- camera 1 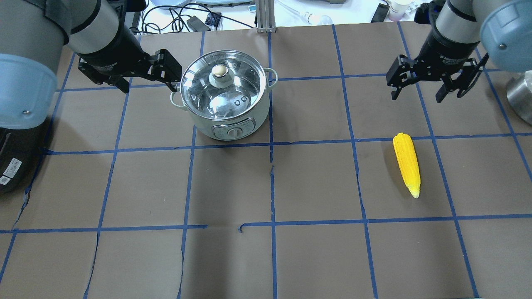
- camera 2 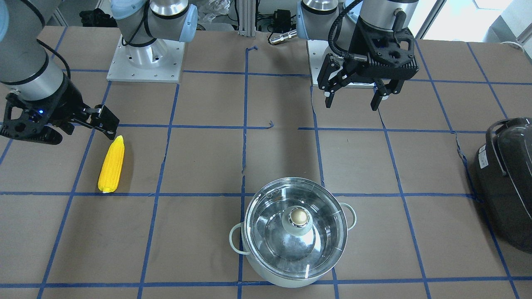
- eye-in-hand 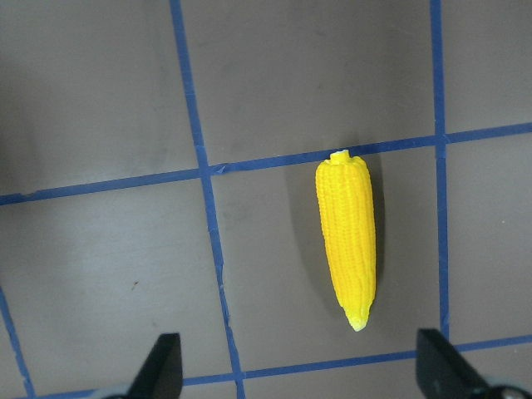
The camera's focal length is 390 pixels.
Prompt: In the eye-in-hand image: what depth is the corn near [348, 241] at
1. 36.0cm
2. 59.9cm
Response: 1

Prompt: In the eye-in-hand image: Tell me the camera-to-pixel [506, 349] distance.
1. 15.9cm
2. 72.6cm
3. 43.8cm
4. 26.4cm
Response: 3

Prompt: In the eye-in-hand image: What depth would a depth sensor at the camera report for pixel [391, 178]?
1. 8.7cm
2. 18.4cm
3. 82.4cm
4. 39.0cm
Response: 4

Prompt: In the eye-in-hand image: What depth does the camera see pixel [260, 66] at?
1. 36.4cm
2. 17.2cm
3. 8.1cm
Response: 1

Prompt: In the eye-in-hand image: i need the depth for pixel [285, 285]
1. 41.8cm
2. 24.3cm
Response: 1

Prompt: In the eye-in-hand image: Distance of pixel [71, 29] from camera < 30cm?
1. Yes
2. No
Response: 2

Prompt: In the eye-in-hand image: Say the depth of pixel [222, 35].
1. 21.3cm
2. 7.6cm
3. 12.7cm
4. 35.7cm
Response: 4

